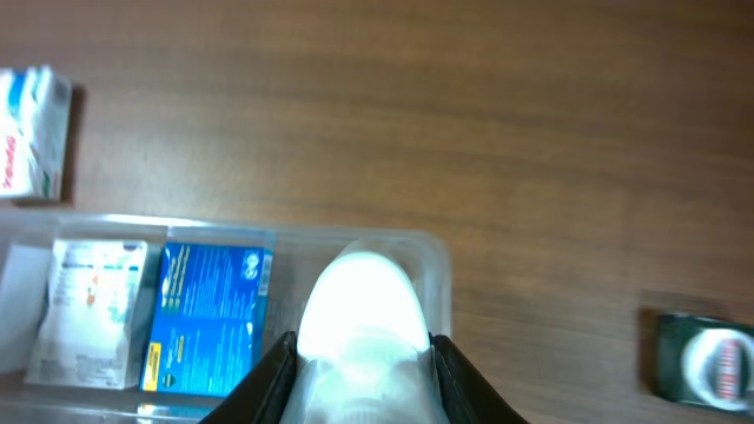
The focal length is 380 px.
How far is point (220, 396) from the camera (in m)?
0.275
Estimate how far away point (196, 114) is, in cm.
36.5
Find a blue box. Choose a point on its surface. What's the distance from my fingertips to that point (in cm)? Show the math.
Where the fingertips would meet: at (372, 351), depth ~ 9.5 cm
Blue box: at (210, 310), depth ~ 28.9 cm
Ahead = object depth - fingertip depth = 28.9 - 9.5 = 19.4 cm
Right of the fingertips ~ -12.4 cm
Down from the fingertips ~ 4.1 cm
Total distance = sqrt(ahead**2 + right**2 + down**2) = sqrt(19.4**2 + (-12.4)**2 + 4.1**2) = 23.4 cm
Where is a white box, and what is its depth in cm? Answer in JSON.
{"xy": [35, 90], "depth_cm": 34.6}
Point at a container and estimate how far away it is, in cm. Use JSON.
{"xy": [308, 246], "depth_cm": 33.2}
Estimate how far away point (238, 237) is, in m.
0.336
